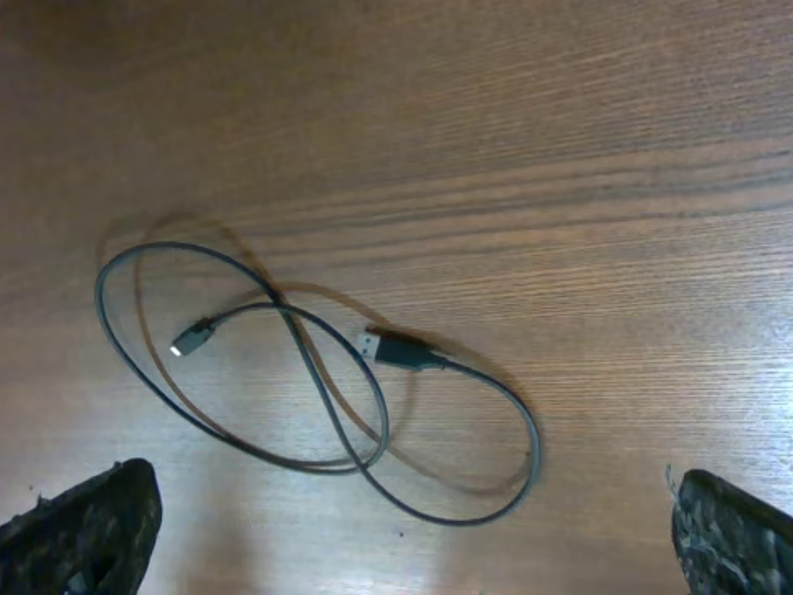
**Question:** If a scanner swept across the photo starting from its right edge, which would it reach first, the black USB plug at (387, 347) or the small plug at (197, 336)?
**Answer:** The black USB plug

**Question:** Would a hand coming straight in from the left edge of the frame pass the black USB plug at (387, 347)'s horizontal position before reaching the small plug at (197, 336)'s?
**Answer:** No

